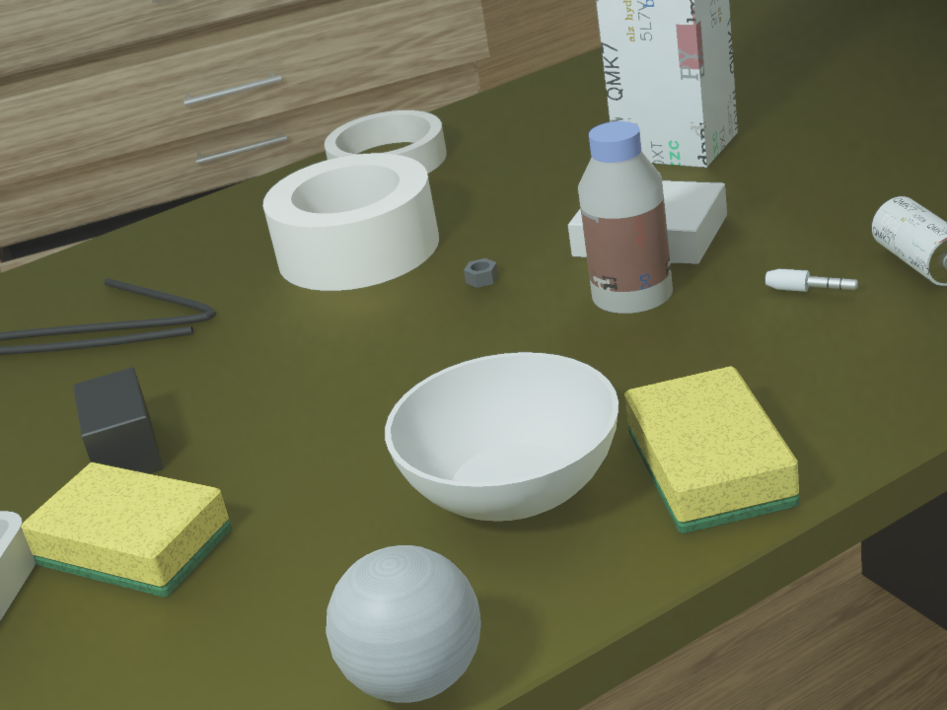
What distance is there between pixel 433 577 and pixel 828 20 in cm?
83.2

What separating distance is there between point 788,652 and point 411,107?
1.230m

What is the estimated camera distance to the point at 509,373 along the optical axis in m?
0.780

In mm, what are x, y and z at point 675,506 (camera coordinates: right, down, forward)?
(97, 73, 693)

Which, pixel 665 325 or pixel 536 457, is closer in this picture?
pixel 536 457

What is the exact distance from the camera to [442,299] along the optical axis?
3.079ft

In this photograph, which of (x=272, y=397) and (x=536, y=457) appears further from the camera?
(x=272, y=397)

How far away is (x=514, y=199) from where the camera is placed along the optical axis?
3.447 ft

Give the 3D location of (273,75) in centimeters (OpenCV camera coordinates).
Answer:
(-31.9, -44.6, 230.7)

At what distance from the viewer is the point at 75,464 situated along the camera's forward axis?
0.836 m

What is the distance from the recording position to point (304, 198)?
3.343 ft

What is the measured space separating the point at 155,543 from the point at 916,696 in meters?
1.185

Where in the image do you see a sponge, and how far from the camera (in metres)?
(127, 529), 0.726 metres

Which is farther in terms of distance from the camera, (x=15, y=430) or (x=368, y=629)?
(x=15, y=430)

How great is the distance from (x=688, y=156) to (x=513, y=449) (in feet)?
1.189

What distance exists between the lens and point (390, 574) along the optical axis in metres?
0.602

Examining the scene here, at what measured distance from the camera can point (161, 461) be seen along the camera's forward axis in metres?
0.816

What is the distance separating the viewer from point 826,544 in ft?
2.302
